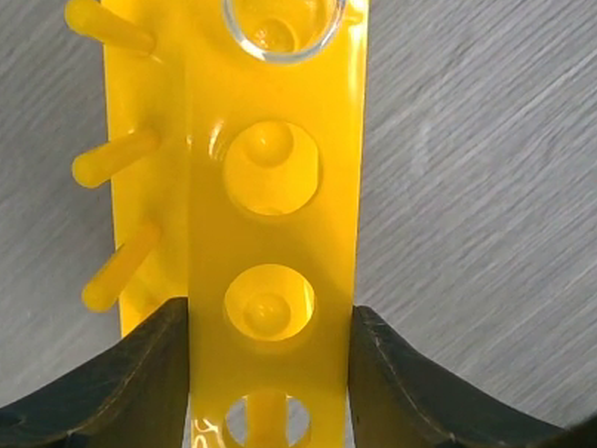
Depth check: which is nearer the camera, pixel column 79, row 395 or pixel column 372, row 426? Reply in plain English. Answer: It's pixel column 79, row 395.
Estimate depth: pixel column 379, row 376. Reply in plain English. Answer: Somewhere near 4.0in.
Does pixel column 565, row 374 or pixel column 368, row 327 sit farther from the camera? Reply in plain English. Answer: Pixel column 565, row 374, by depth.
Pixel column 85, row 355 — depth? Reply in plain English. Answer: Depth: 9.0in.
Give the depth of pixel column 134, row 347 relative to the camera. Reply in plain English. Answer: Looks like 4.3in.
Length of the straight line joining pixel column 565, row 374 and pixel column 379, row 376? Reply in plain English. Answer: My estimate is 7.0in.
